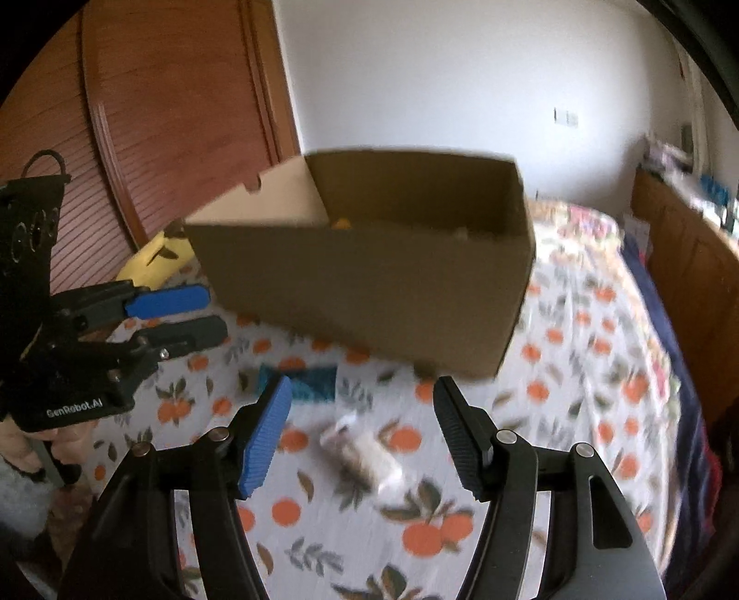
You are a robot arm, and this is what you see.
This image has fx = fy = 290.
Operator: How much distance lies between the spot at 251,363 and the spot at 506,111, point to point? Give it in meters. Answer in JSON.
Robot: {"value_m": 1.934}
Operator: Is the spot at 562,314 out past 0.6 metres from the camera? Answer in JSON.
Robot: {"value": false}
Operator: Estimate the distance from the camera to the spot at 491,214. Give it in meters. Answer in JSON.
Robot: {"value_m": 0.326}
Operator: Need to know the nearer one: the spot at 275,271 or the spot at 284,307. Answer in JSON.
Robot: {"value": "spot at 275,271"}
